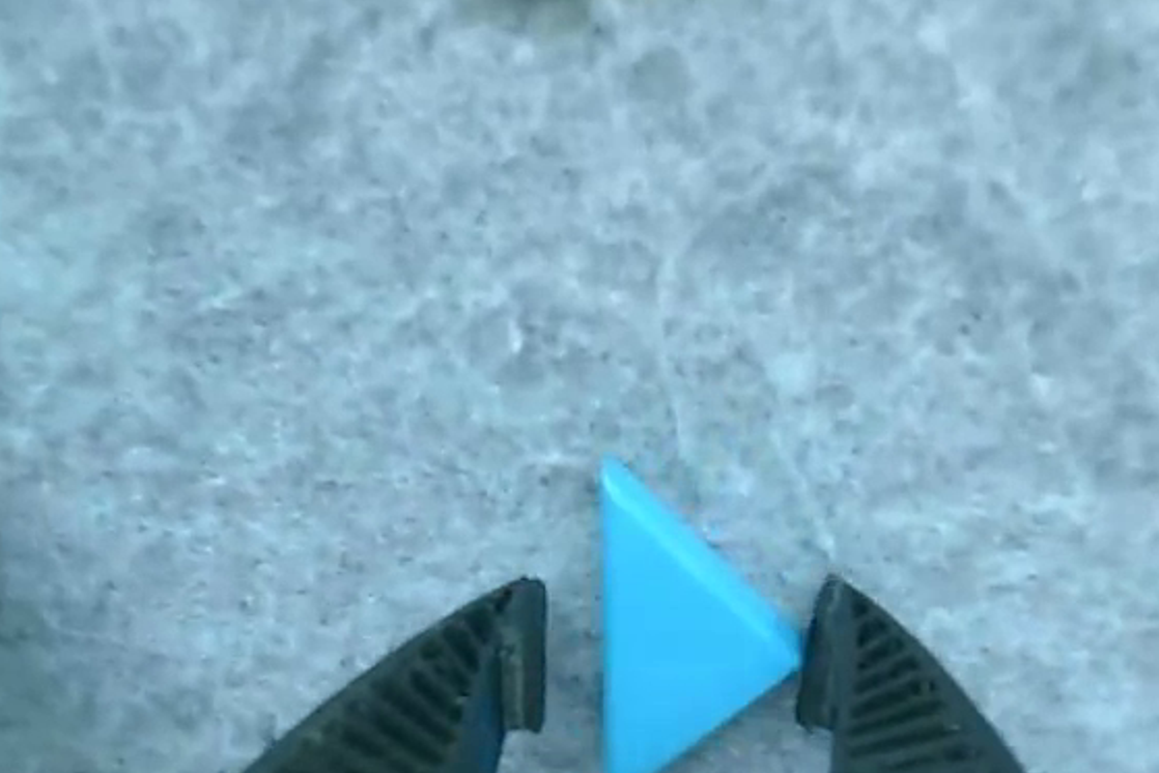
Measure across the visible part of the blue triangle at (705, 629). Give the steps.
Physical size ≈ 2.4 cm
Opposite edges: (604, 631), (796, 628)
Apparent size = √((796 − 604)² + (631 − 628)²) = 192 px
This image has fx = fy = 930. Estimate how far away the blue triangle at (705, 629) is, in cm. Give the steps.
Depth = focal length × physical size ÷ apparent size = 930 × 2.4 ÷ 192 = 11.6 cm
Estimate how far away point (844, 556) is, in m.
0.117
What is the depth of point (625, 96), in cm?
10.3
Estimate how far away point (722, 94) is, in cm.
10.2
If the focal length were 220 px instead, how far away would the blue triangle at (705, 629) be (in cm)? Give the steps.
Depth = focal length × physical size ÷ apparent size = 220 × 2.4 ÷ 192 = 2.8 cm
